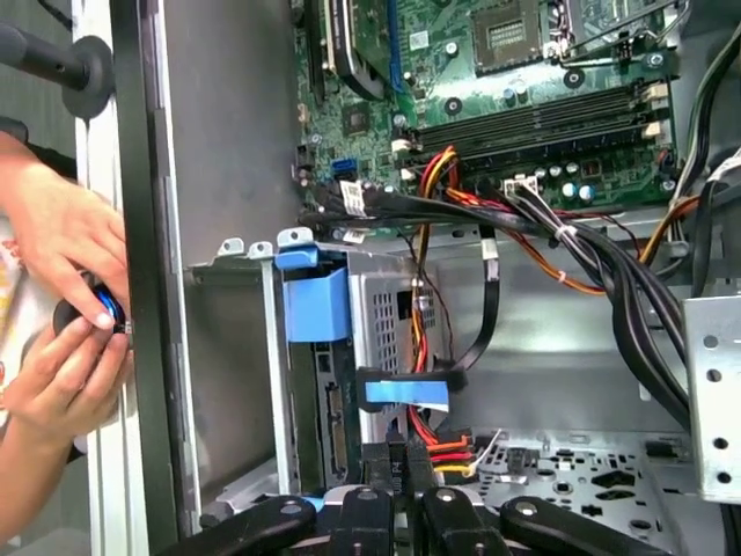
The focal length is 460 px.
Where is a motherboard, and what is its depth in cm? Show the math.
Position in the image: (549, 92)
Opposite edges: (299, 104), (670, 104)
Span in the image = 670 - 299 = 371 px
Real span ≈ 24.3 cm
Depth = focal length × real span / span in the image = 460 × 24.3 / 371 = 30.1 cm
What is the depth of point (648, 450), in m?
0.26
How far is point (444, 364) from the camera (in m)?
0.30
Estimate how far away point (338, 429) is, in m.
0.20
